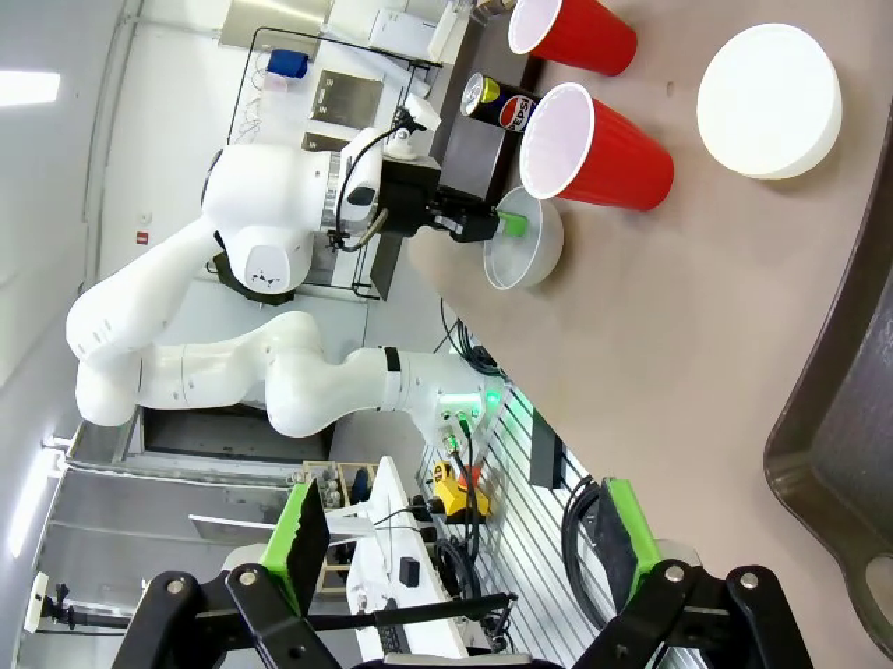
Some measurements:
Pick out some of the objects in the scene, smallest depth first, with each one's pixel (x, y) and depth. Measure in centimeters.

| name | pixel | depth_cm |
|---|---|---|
| dark brown tray | [829, 453] | 24.2 |
| white round container | [770, 108] | 24.7 |
| red plastic cup | [583, 34] | 39.6 |
| red plastic cup | [574, 147] | 39.9 |
| black soda can | [484, 99] | 48.5 |
| yellow power tool | [449, 499] | 85.9 |
| blue cloth | [282, 62] | 312.3 |

